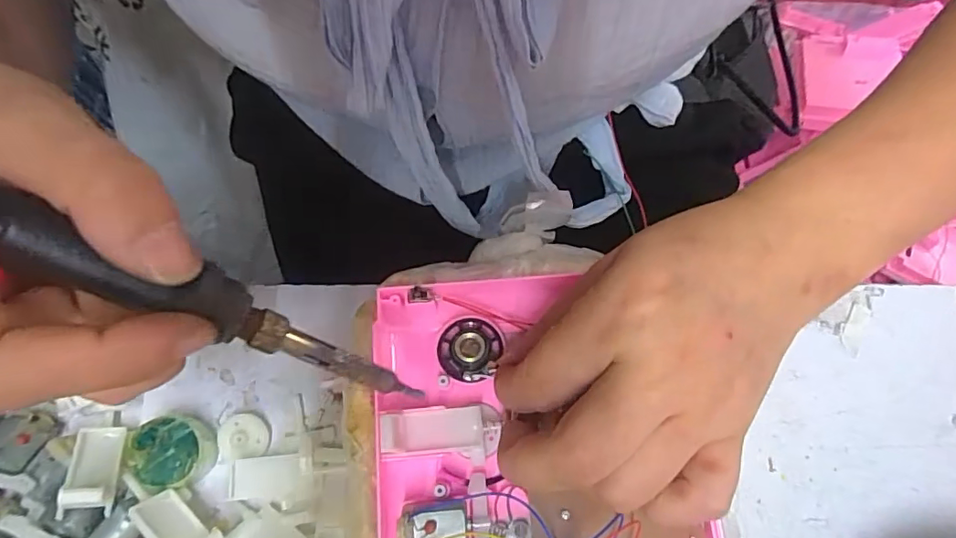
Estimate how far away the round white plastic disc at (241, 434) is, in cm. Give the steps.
Endpoints: (217, 437), (271, 437)
Physical span: about 2.6 cm
Apparent span = 271 - 217 = 54 px
Focal length: about 530 px
Distance = focal length * physical span / apparent span = 530 * 2.6 / 54 = 25.5 cm
